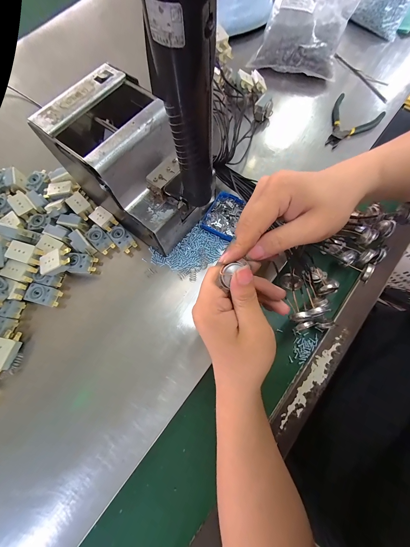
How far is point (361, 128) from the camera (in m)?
0.392
